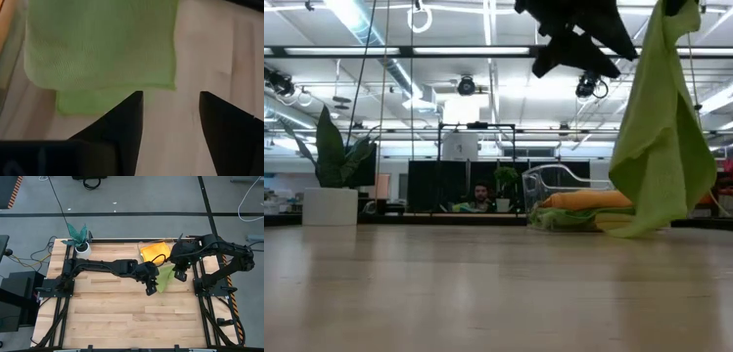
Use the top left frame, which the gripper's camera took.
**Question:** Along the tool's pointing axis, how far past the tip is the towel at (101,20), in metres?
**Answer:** around 0.049 m

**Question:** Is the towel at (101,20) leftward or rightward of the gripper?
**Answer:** left

